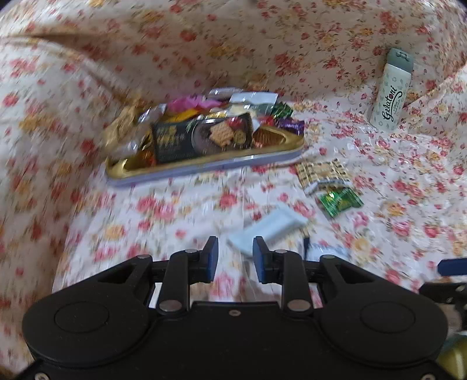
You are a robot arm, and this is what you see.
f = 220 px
Direction check: does moving the gold tin tray at (279, 144) to the black biscuit packet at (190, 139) mean going left or right in the image?
left
Is the black biscuit packet wider than 33 mm in width?
yes
